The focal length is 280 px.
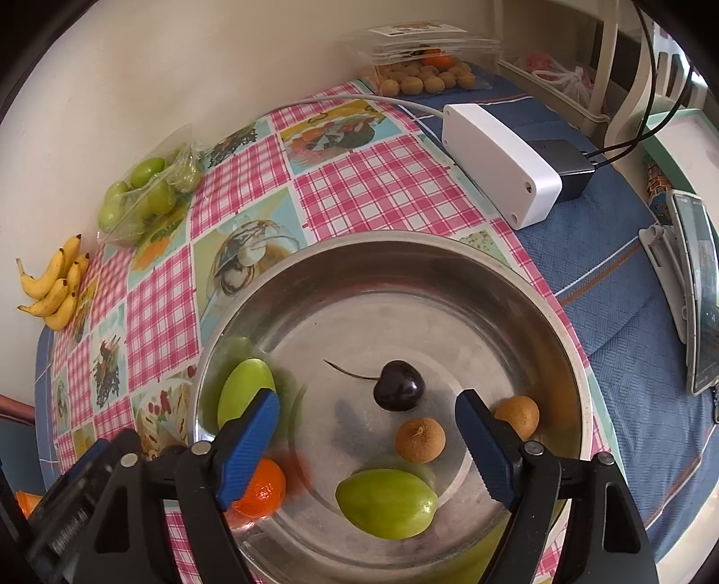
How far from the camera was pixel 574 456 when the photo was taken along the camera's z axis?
98 mm

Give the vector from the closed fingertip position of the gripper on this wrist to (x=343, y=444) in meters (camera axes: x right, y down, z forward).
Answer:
(-0.014, 0.042, 0.027)

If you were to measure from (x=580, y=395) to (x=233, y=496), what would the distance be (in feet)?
0.51

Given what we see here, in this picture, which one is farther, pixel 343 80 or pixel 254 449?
pixel 343 80

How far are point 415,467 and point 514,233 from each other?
0.570ft

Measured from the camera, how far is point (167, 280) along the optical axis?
23.6 cm

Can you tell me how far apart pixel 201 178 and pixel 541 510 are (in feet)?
1.36

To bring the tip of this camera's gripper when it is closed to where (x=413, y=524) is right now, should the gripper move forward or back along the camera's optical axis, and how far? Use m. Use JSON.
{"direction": "back", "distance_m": 0.026}

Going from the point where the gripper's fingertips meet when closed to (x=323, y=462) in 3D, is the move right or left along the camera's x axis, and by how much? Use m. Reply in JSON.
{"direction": "left", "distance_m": 0.027}

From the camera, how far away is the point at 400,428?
0.448 feet

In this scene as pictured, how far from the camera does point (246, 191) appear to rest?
0.804ft

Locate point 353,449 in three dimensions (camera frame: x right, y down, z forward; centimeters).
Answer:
(-0.6, 8.1, 15.4)

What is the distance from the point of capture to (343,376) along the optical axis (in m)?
0.17

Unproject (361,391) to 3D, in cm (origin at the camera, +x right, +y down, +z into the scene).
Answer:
(-0.2, 4.6, 16.5)

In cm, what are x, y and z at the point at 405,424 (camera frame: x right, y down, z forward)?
(2.1, 5.6, 13.5)

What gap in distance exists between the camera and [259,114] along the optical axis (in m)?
0.31

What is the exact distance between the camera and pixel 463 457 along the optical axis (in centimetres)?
13.9

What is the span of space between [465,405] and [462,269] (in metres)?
0.08

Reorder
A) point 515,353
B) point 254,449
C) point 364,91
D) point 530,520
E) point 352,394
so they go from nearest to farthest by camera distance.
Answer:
point 530,520 < point 254,449 < point 515,353 < point 352,394 < point 364,91

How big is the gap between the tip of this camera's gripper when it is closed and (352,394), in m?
0.04

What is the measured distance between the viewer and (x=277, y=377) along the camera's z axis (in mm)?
177

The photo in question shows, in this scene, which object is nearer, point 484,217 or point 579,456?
point 579,456

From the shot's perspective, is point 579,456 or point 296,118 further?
point 296,118

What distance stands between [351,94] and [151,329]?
0.36 metres

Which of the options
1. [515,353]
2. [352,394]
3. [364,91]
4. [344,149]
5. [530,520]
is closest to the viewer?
[530,520]

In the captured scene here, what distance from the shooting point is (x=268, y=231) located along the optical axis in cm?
22.0

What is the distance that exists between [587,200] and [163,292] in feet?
1.38
